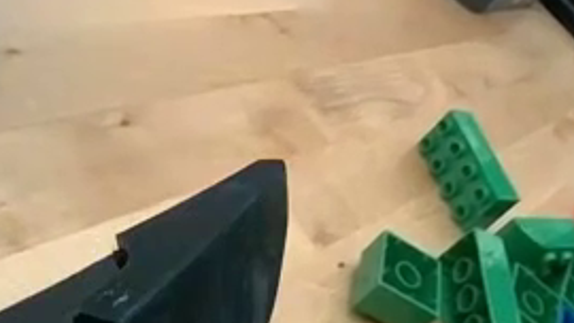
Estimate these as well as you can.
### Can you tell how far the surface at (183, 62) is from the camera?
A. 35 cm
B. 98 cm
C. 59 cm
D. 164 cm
A

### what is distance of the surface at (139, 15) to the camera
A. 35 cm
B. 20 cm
A

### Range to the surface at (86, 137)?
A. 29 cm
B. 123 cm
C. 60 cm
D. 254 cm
A

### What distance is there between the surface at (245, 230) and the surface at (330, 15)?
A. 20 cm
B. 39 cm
B

